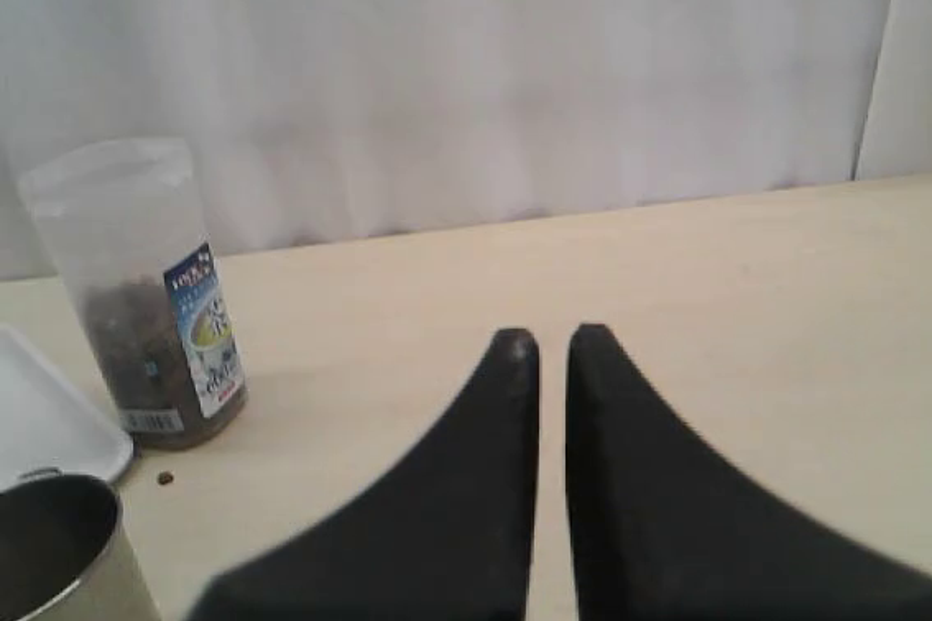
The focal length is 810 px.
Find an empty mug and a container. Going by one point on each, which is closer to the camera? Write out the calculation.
Empty mug: pixel (58, 562), depth ~ 34.3 cm
Container: pixel (140, 291), depth ~ 43.3 cm
Comparison: 34.3 < 43.3
Closer: empty mug
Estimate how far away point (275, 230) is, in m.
0.728
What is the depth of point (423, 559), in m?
0.059
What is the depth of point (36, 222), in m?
0.413
